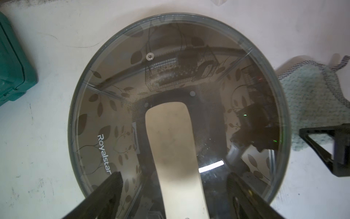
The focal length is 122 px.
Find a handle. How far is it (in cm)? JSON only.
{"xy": [170, 142], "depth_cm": 11.0}
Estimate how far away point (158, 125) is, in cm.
11.0
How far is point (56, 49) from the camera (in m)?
0.280
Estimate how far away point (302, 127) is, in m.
0.250
